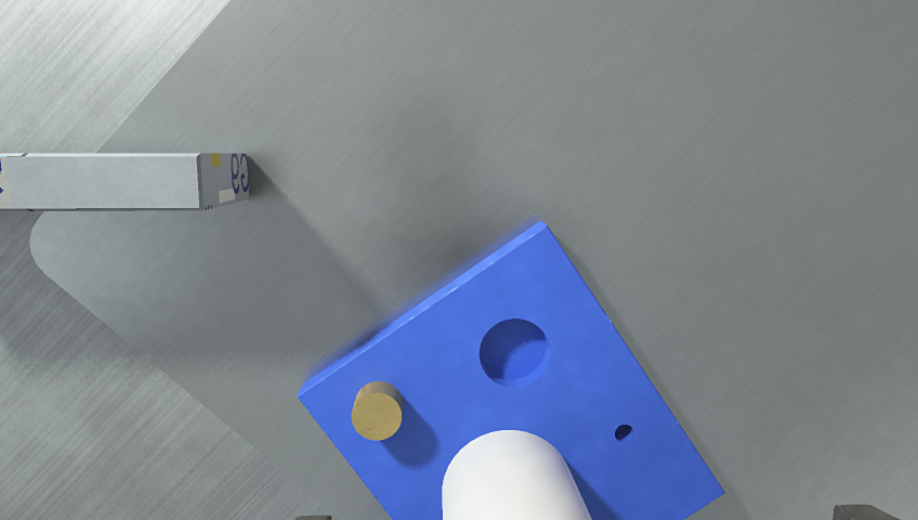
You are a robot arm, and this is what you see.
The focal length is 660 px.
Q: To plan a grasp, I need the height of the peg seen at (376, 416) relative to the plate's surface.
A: 1 cm
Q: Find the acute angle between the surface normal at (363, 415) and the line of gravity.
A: 0°
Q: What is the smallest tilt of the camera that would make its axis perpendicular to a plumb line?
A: 81°
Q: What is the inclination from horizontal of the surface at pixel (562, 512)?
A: 90°
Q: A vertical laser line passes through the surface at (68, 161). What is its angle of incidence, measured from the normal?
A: 2°
